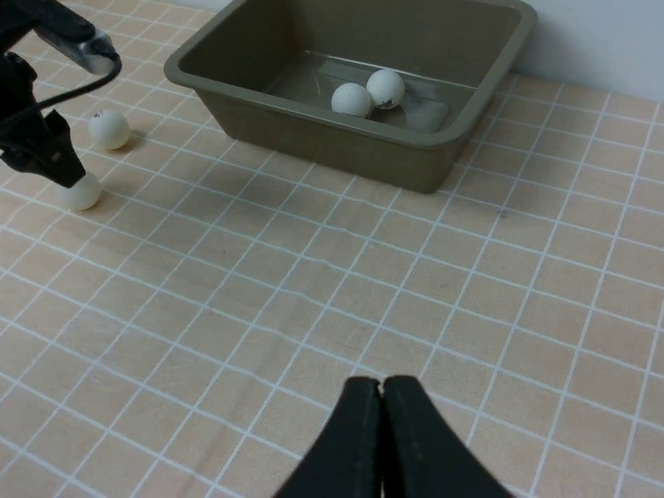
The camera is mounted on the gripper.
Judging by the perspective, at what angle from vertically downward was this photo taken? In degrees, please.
41°
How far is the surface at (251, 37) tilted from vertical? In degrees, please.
10°
